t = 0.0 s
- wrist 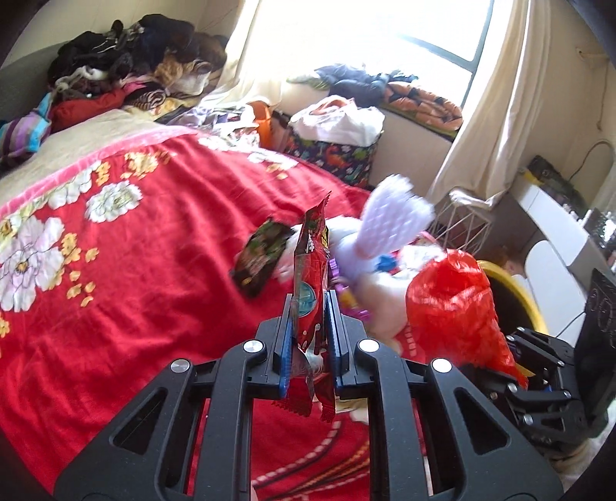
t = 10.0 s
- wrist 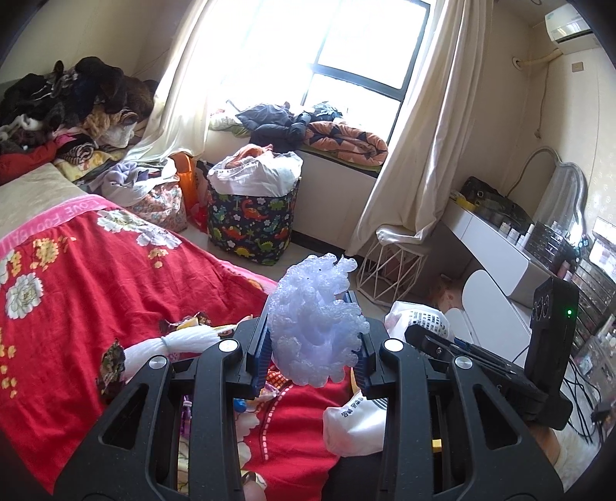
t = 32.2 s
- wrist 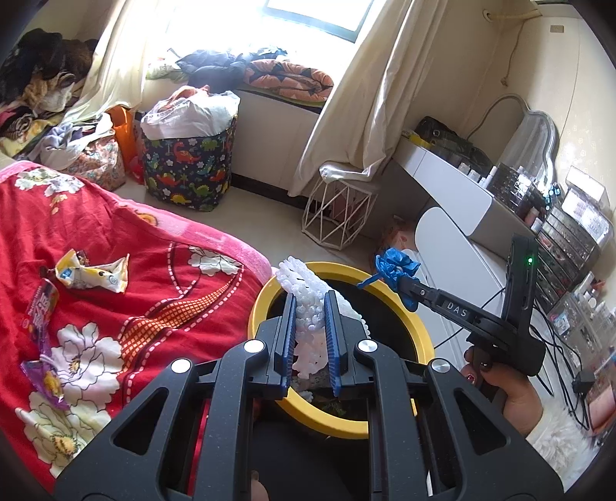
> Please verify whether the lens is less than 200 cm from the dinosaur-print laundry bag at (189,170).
yes
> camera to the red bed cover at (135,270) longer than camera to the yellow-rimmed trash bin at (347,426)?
yes
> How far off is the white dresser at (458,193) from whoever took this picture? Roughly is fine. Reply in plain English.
About 63 cm from the camera.
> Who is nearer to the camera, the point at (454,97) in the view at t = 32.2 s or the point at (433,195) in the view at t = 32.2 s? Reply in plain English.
The nearer one is the point at (433,195) in the view at t = 32.2 s.
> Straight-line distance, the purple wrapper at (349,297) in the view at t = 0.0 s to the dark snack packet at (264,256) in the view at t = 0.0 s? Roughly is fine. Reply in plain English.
Around 9 cm, point to point.
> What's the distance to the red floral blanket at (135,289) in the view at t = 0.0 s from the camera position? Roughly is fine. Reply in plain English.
Depth: 19 cm.
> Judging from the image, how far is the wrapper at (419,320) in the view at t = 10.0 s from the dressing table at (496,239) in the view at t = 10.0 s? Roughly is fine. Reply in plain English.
Roughly 79 cm in a straight line.
